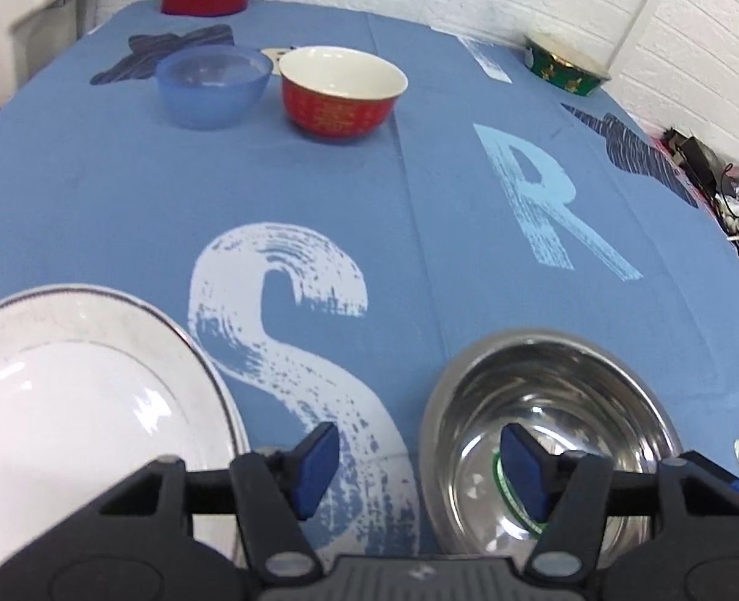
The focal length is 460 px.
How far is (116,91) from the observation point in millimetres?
363

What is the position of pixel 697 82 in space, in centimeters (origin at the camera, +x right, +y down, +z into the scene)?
(71.2, -50.8, 73.7)

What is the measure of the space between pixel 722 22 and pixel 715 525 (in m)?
1.080

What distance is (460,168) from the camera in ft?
1.239

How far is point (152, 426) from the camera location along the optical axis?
0.174 metres

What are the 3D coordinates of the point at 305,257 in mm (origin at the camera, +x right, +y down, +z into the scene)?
(-39, -26, 274)

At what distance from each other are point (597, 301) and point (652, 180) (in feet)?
1.023

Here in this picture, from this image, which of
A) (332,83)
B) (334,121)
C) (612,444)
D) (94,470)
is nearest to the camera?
(94,470)

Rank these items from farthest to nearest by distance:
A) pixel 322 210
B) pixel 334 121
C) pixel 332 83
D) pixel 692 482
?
1. pixel 332 83
2. pixel 334 121
3. pixel 322 210
4. pixel 692 482

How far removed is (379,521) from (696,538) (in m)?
0.155

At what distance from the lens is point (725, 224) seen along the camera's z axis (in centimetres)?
69.2

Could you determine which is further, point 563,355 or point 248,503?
point 563,355

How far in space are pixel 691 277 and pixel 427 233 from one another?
0.937 feet

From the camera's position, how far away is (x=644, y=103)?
796 mm

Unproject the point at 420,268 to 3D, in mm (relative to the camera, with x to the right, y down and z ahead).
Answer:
(32, -21, 290)

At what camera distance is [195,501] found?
0.090 metres

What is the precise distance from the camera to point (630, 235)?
0.386m

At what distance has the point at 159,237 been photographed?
261 millimetres

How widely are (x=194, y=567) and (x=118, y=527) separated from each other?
1.9cm

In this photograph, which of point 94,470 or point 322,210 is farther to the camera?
point 322,210

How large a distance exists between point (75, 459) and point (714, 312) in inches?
19.70

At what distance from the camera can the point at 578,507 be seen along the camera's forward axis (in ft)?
0.233

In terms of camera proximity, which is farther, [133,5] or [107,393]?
[133,5]
